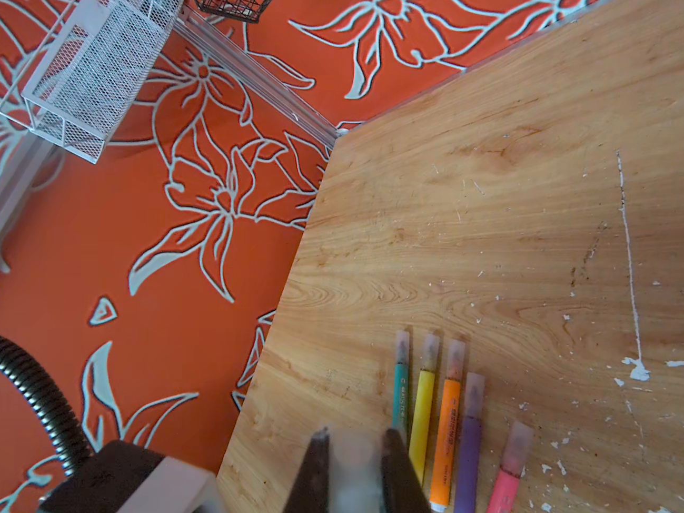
Looking through the camera, the spot at (152,475) is about 12.2 centimeters away.
For the spot at (281,381) versus the spot at (375,119), the deeper object is the spot at (375,119).
The estimated depth of the spot at (255,168) from the camera is 72.6 centimeters.
